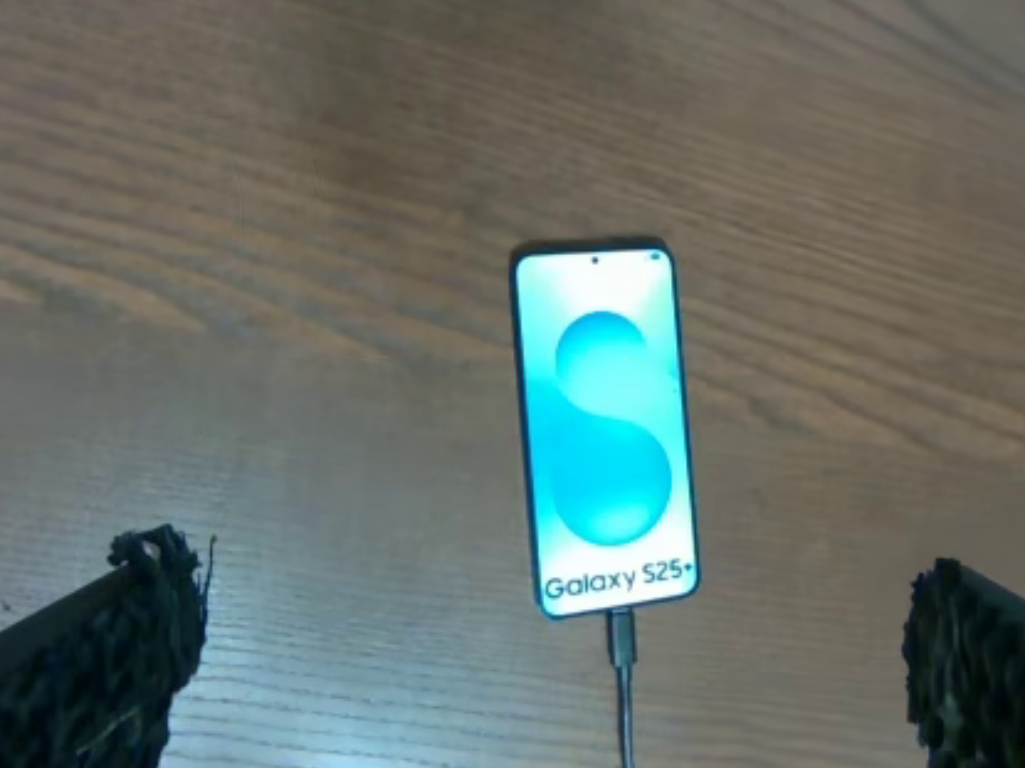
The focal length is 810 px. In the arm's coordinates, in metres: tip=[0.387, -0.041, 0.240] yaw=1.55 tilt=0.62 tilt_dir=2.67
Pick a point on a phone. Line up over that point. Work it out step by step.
Phone: at (594, 287)
Where the gripper would land: (370, 457)
Error right in the picture ≈ 0.092 m
Error up in the picture ≈ 0.074 m
Picture right, in the arm's axes = (cos(yaw), sin(yaw)) = (cos(1.55), sin(1.55)) = (0.021, 1.000)
Picture up, in the arm's axes = (-sin(yaw), cos(yaw)) = (-1.000, 0.021)
Move = error right * picture right + error up * picture up = 0.092 * (0.021, 1.000) + 0.074 * (-1.000, 0.021) = (-0.072, 0.094) m
New position = tip + move = (0.387, -0.041) + (-0.072, 0.094) = (0.315, 0.053) m
Distance to move = sqrt((-0.072)^2 + 0.094^2) = 0.118 m
Already lined up (within 0.02 m)? 0.118 >= 0.02, so no
